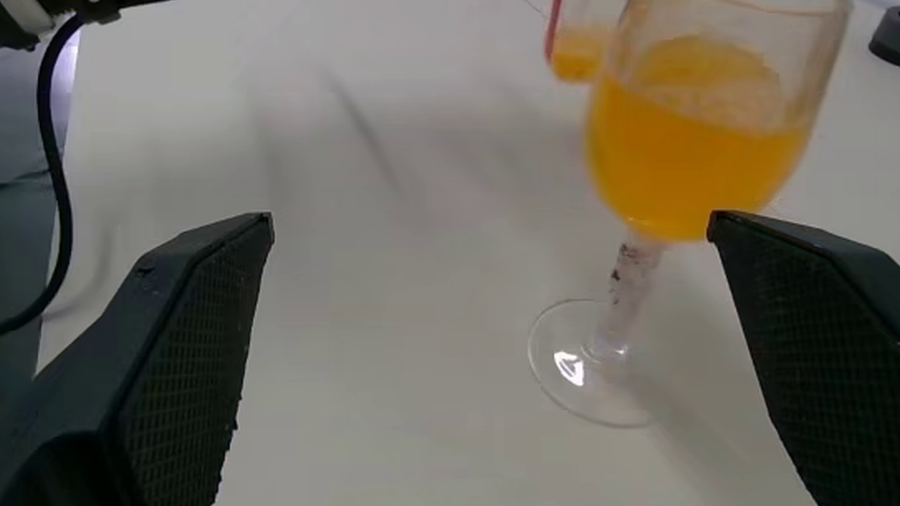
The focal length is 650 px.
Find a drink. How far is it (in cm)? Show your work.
Location: (694, 134)
Opposite edges: (596, 179), (782, 89)
Size in the image = √((782 - 596)² + (179 - 89)²) = 207 px
Physical size ≈ 5.9 cm
Distance from the camera = focal length · physical size / size in the image = 650 · 5.9 / 207 = 18.5 cm
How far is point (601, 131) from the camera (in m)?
0.203
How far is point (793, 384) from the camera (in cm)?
8.2
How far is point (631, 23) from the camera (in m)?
0.188
